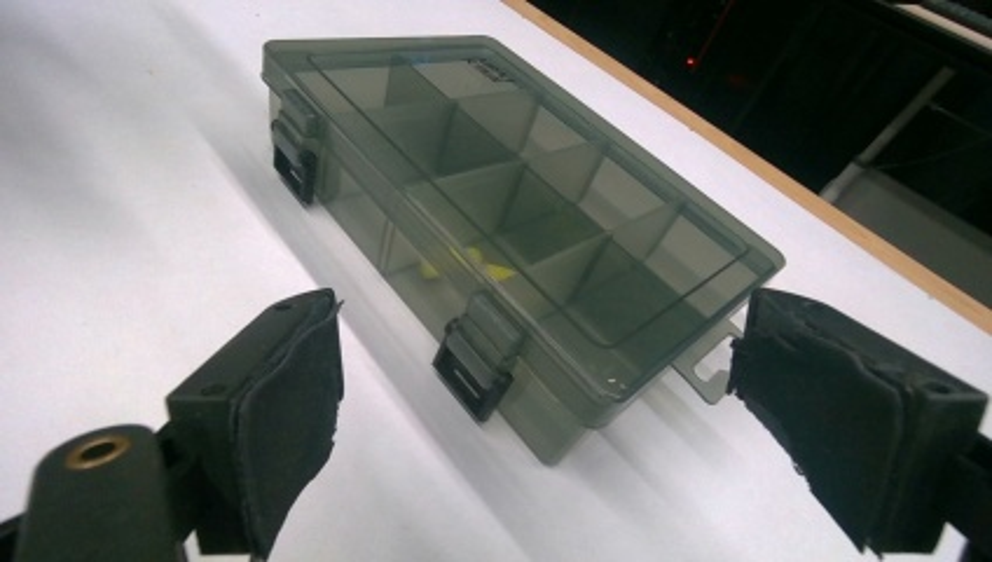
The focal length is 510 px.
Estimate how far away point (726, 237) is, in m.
0.22
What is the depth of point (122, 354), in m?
0.15
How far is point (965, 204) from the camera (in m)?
1.49
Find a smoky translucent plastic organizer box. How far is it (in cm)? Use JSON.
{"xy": [569, 265], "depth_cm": 18.2}
